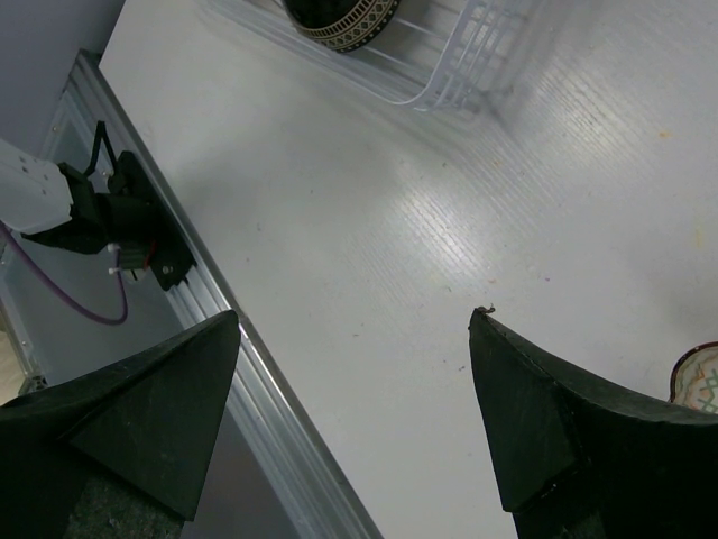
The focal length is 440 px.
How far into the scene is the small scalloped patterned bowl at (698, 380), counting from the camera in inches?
10.9 inches
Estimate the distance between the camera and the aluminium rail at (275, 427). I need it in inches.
19.5 inches
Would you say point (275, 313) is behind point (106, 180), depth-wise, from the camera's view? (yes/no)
No
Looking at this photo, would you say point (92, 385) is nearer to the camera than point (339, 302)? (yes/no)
Yes
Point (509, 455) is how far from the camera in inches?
4.1 inches
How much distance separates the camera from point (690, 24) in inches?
10.8 inches
